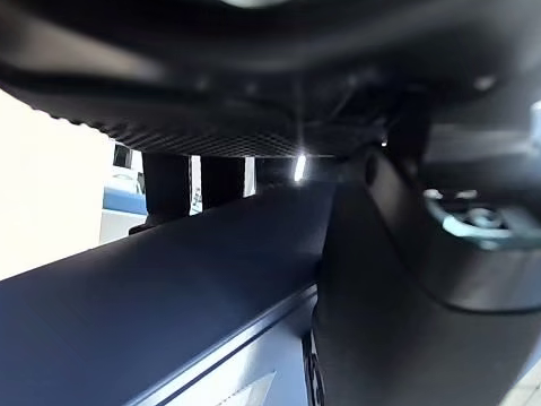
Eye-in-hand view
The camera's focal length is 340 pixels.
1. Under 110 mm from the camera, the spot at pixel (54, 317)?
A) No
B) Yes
B
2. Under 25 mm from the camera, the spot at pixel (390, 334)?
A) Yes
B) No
B
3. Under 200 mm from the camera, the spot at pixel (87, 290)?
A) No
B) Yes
B
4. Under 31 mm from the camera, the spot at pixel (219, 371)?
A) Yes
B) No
B
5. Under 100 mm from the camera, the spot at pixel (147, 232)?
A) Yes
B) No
A
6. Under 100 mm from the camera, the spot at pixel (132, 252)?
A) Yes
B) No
A
